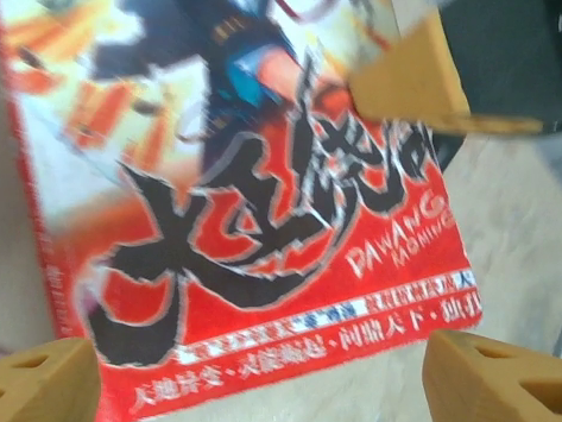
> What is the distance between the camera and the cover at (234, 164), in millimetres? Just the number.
163
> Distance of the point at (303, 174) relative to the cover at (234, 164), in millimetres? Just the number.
25
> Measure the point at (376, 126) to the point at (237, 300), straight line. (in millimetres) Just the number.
78
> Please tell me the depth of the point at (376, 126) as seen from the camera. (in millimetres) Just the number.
167
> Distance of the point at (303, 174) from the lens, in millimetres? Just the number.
165
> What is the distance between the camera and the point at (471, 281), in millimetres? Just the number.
172
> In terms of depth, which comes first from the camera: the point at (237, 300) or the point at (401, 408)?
point at (237, 300)
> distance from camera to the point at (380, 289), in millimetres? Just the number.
168
